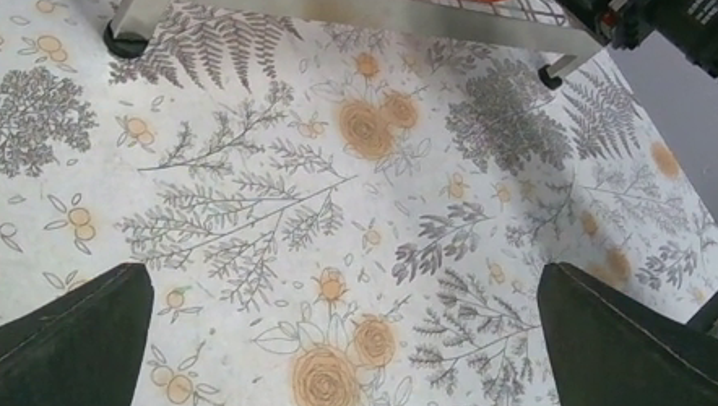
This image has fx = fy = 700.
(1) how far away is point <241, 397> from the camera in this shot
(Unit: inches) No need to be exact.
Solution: Roughly 13 in from the viewpoint.
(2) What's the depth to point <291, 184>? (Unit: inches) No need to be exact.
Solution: Maybe 16 in.
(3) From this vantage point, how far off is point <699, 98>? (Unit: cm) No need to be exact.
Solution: Estimated at 73 cm.
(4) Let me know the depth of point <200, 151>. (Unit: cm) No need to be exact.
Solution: Its depth is about 38 cm.
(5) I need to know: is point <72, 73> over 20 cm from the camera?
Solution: Yes
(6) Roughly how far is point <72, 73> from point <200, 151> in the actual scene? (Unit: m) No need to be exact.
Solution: 0.08 m or so.
